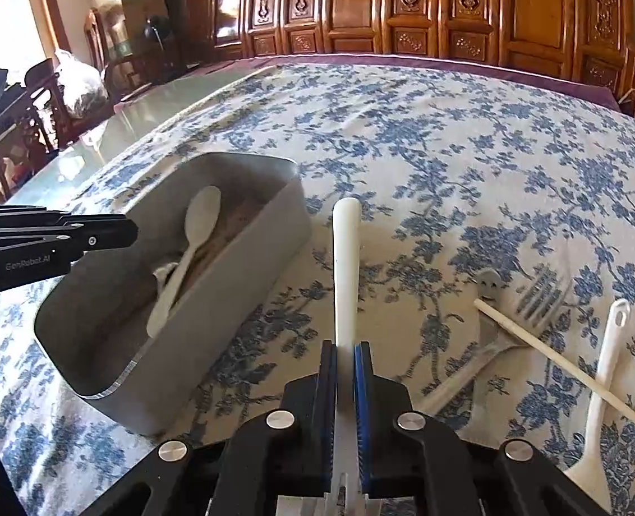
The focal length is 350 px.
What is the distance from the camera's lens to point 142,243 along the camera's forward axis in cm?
26.2

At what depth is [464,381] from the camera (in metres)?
0.163

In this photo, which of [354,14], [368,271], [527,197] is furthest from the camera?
[354,14]

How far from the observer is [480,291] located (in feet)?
0.662

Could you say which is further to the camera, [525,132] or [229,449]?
[525,132]

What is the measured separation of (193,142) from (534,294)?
451 millimetres

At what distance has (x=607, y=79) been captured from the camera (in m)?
0.722

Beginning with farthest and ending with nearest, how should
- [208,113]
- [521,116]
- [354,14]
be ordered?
[354,14] > [208,113] > [521,116]

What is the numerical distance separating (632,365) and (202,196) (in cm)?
35.9

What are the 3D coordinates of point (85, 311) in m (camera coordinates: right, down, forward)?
(-0.180, 0.039, 0.220)

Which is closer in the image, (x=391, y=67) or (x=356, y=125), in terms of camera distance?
(x=356, y=125)

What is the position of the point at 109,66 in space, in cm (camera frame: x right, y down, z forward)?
(-107.9, -97.2, 132.3)

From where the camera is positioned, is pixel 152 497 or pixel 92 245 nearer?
pixel 152 497

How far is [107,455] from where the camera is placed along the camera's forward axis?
0.159 m

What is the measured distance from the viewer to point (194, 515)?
0.059 meters

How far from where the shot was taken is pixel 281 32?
4.368 feet

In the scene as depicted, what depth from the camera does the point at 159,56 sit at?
149.4cm

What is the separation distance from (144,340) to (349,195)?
0.204 m

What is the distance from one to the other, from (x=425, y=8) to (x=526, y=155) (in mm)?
1051

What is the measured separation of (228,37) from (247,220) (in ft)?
5.561

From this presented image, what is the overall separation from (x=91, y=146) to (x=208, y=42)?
1.344 meters

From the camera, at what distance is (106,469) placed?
0.501 ft

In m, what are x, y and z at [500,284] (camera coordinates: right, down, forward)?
(0.119, 0.017, 0.203)
